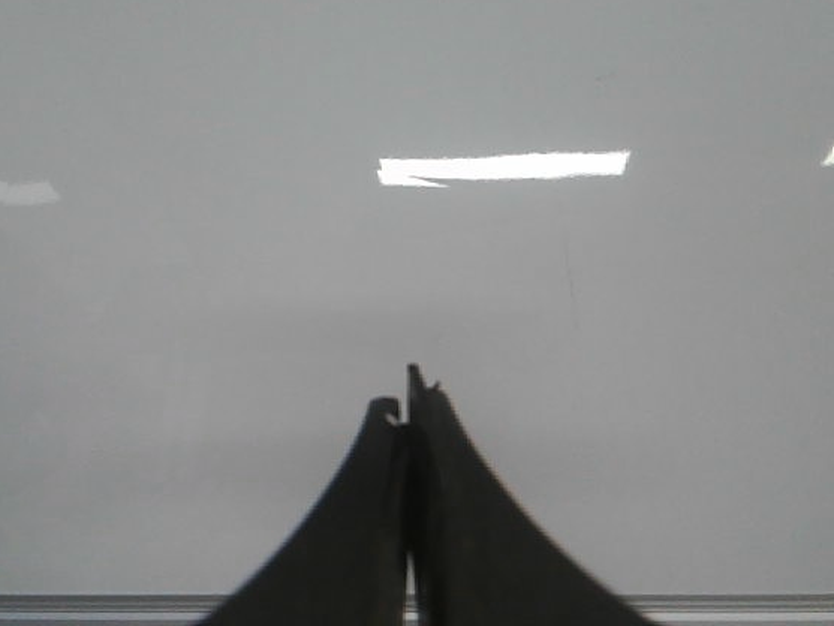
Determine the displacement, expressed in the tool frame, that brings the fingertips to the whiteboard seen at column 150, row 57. left 12.6 centimeters, up 3.2 centimeters, forward 27.2 centimeters
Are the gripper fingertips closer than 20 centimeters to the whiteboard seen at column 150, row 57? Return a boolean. false
